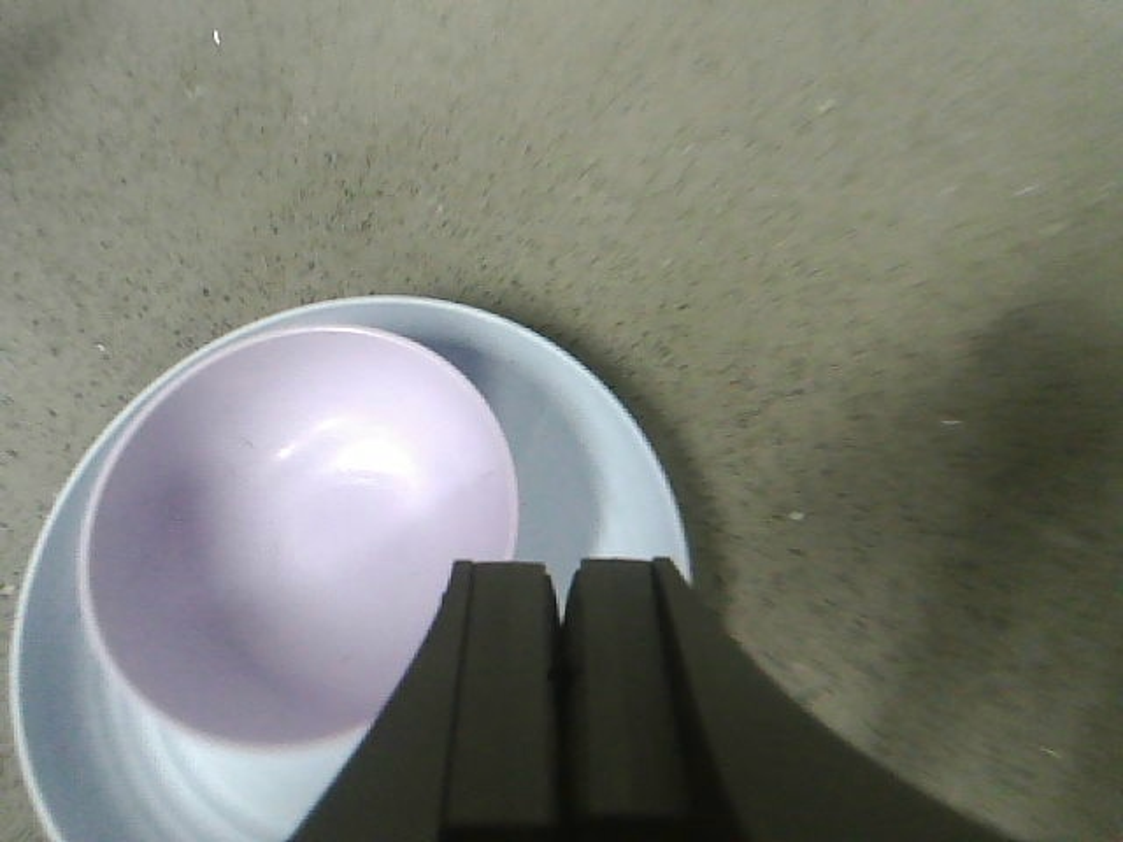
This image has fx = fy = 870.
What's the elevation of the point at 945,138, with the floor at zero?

around 0.000 metres

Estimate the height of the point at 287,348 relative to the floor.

around 0.053 metres

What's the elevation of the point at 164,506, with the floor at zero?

around 0.039 metres

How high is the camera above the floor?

around 0.323 metres

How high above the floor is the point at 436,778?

around 0.244 metres

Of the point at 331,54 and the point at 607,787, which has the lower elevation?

the point at 331,54

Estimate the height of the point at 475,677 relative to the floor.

around 0.233 metres

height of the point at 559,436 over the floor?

around 0.016 metres

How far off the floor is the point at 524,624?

around 0.226 metres

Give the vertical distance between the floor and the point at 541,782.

around 0.243 metres

